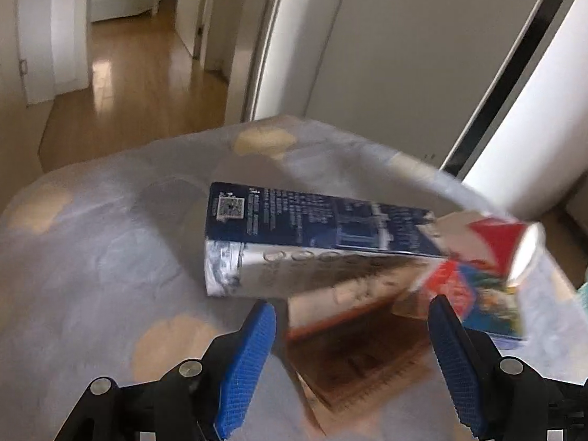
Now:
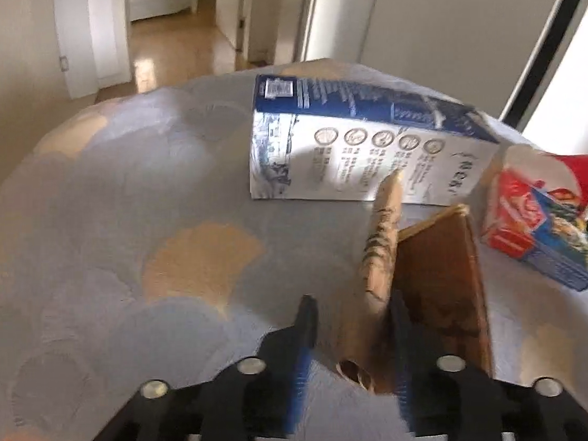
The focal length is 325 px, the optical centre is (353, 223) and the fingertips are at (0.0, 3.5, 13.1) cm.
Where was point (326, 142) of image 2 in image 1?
[274, 260]
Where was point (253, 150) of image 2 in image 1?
[207, 263]
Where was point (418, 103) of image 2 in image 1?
[367, 219]
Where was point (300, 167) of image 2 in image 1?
[251, 276]
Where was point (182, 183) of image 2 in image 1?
[147, 273]
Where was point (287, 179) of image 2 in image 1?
[239, 284]
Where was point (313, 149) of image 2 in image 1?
[262, 265]
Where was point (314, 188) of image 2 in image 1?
[264, 289]
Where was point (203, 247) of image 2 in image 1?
[171, 343]
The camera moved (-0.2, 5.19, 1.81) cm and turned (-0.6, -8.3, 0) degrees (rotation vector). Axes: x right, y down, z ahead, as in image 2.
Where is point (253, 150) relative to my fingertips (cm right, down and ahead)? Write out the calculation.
Match in image 1: (207, 263)
Lens distortion: noticeable, but triangulation still works here
With the camera's turn undone = (207, 263) rotated by (0.6, 8.3, 0) degrees = (261, 258)
Shift in y = 258 - 150 = 108 px
Pixels from centre = 258 - 223 = 35 px
Depth = (focal length * move down - pixels from centre * move ahead) / shift = (325 * 5.19 - 35 * 1.81) / 108 = (1686.75 - 63.35) / 108 = 1623.4 / 108 = 15.0 cm
Right of the camera ~ -4.9 cm
Down from the camera ~ -3.5 cm
Offset = (right, down, depth) - fingertips = (-4.9, -3.5, 15.0) - (0.0, 3.5, 13.1) = (-4.9, -7.0, 1.9) cm
Between the fingers? no
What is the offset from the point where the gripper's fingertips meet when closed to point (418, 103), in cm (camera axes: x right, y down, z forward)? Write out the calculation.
Match in image 1: (367, 219)
Lens distortion: too large to triangulate
Depth ~ 17.3 cm
Right of the camera ~ 3.7 cm
Down from the camera ~ -6.8 cm
Offset = (right, down, depth) - fingertips = (3.7, -6.8, 17.3) - (0.0, 3.5, 13.1) = (3.7, -10.3, 4.2) cm
Between the fingers? no
